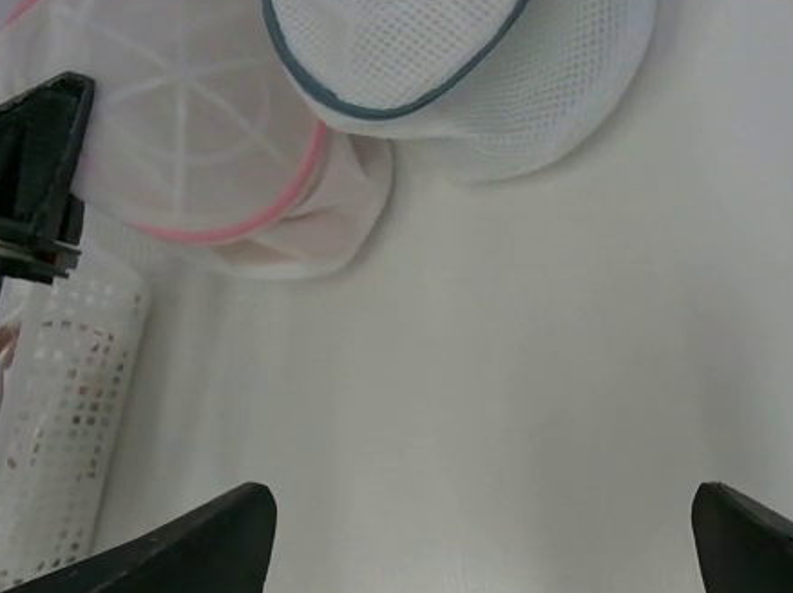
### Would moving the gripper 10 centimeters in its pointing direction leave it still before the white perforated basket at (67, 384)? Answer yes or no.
Yes.

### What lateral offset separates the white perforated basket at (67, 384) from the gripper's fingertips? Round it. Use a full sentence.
I need to move sideways to line up with the white perforated basket at (67, 384), and the move is 29 centimeters to the left.

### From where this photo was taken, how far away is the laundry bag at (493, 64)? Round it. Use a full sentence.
The range from the camera to the laundry bag at (493, 64) is 33 centimeters.

